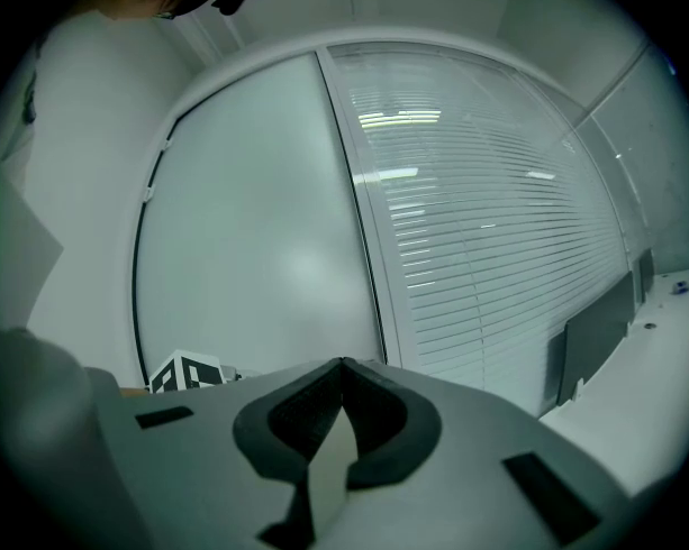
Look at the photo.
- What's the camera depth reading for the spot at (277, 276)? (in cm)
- ~34.7 cm
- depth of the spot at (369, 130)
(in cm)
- ~34.3 cm
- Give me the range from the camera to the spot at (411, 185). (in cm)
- ~32.0 cm
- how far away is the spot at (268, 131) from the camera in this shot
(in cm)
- ~40.2 cm
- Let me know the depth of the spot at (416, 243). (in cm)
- ~30.7 cm
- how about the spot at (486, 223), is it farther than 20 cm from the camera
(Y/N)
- Y
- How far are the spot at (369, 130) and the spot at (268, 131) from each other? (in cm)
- ~31.3 cm
